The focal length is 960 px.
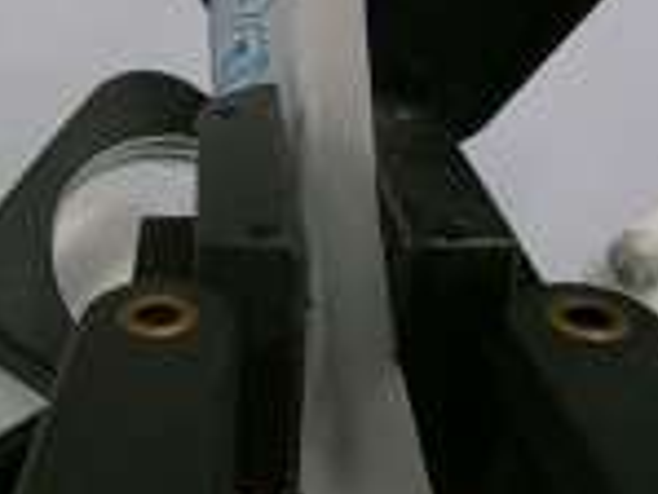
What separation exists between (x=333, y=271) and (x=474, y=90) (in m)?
0.12

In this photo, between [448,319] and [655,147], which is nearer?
[448,319]

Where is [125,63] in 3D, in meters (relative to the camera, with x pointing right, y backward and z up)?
(-0.067, -0.305, 0.060)

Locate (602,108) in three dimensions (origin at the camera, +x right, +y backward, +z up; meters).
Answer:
(0.109, -0.396, 0.057)

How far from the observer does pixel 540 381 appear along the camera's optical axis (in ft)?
0.23

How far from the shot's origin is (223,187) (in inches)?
3.51

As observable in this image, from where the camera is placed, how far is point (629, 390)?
0.231ft

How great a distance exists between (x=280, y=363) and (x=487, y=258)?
0.065 feet

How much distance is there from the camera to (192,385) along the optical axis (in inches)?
2.68

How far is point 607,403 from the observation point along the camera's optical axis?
69mm

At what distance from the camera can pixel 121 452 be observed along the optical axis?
6.1cm

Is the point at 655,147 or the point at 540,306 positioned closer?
the point at 540,306

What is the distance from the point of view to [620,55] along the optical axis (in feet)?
1.36

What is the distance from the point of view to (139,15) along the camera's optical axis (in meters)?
0.32

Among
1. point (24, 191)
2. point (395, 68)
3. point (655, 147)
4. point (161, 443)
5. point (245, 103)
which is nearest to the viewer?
point (161, 443)

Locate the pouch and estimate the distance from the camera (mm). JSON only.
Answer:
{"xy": [320, 134], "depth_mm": 100}

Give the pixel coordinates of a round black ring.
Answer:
[41,240]
